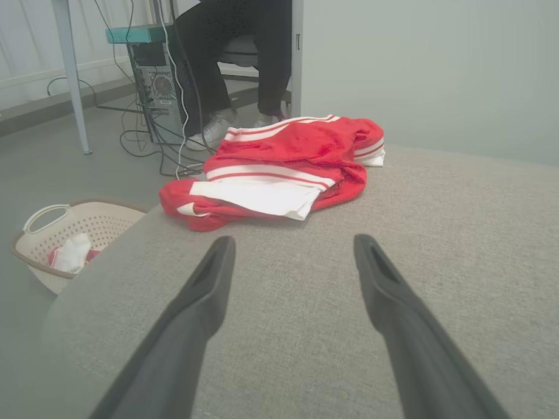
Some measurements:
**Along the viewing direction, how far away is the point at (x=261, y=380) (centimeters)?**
The point at (x=261, y=380) sits about 20 cm away.

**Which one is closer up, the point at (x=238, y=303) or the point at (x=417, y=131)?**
Pretty sure it's the point at (x=238, y=303).

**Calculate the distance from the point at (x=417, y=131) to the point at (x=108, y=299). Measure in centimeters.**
About 75 cm apart.

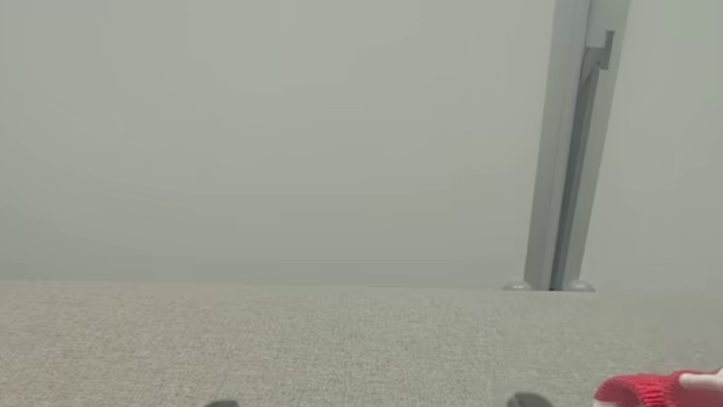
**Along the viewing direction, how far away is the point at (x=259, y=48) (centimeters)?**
The point at (x=259, y=48) sits about 69 cm away.

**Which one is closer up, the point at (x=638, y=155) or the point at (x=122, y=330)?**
Pretty sure it's the point at (x=122, y=330).

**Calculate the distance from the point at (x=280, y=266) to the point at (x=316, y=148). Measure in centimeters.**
About 15 cm apart.

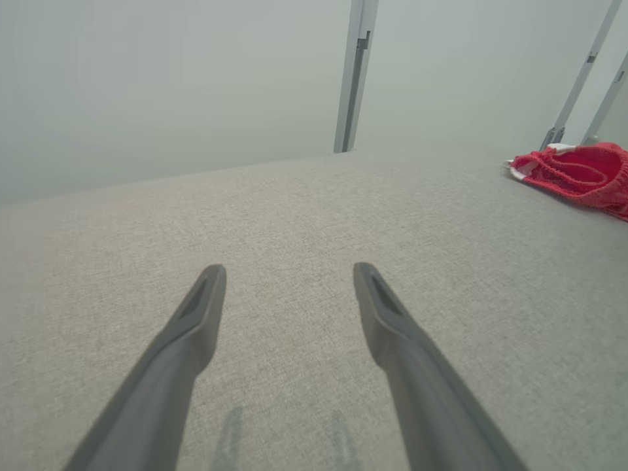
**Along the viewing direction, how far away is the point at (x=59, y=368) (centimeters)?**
The point at (x=59, y=368) sits about 15 cm away.

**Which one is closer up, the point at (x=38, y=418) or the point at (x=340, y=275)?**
Pretty sure it's the point at (x=38, y=418).

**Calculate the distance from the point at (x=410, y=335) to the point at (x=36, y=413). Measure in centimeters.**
About 17 cm apart.

